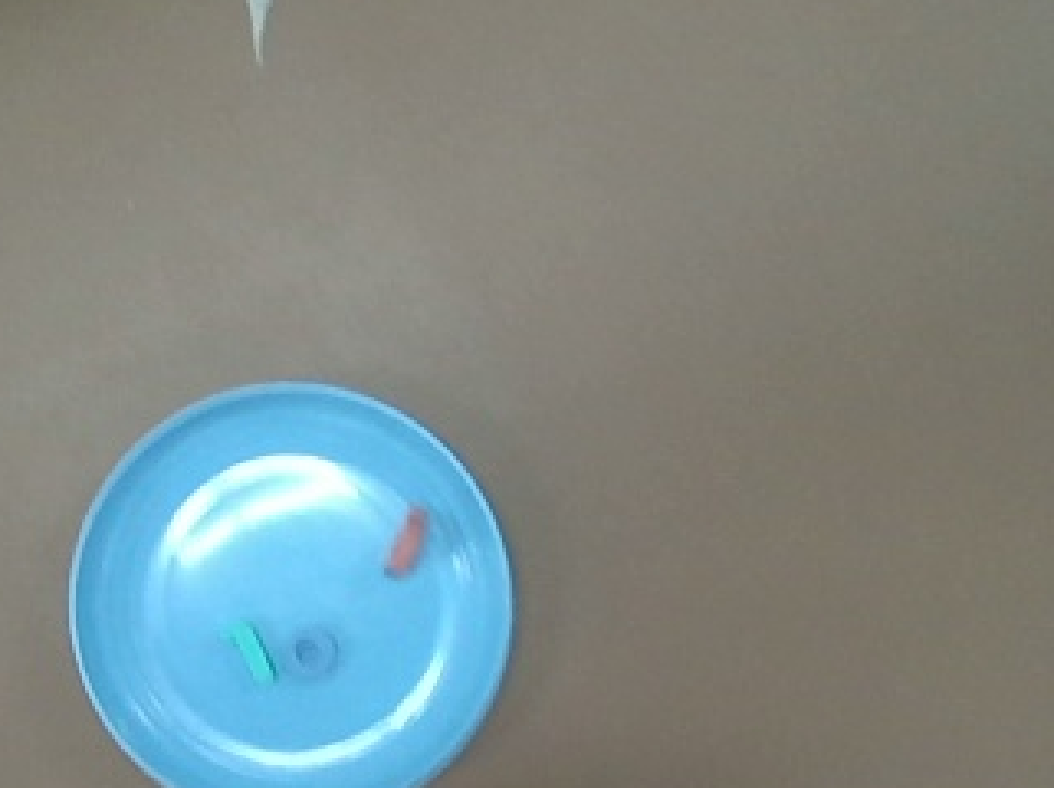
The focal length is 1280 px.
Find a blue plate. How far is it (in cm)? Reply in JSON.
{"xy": [290, 592], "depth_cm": 58.5}
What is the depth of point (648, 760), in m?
0.60
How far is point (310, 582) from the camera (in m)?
0.58
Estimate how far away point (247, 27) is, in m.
0.58
